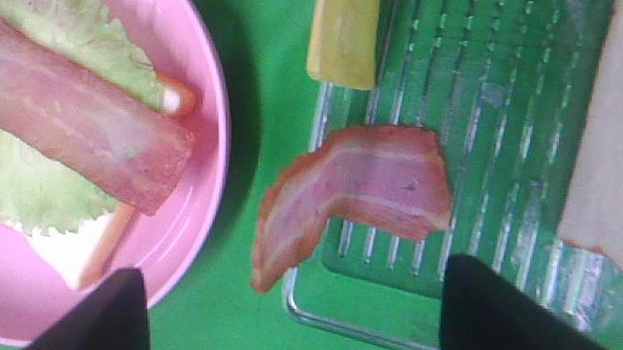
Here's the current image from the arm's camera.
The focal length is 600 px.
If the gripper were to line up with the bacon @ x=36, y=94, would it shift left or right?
left

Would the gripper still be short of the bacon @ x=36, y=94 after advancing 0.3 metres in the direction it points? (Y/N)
N.

